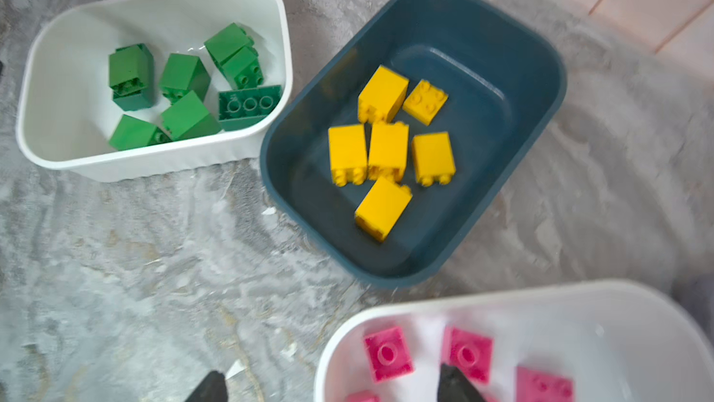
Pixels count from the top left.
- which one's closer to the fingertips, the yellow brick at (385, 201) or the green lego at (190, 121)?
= yellow brick
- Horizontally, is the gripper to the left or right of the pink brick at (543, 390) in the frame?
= left
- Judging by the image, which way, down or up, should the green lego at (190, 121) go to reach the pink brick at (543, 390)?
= down
